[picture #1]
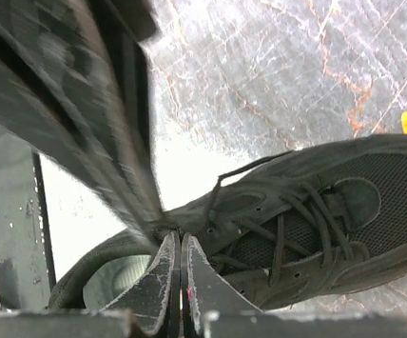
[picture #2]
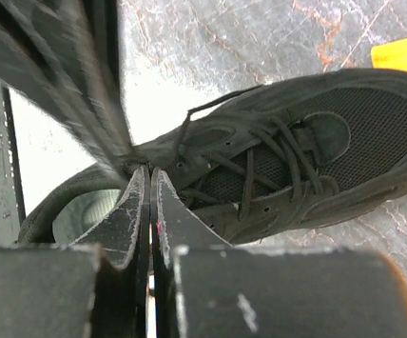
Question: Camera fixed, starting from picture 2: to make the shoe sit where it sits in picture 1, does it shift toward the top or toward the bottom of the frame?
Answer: Toward the bottom.

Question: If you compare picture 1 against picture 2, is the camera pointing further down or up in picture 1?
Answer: Up.

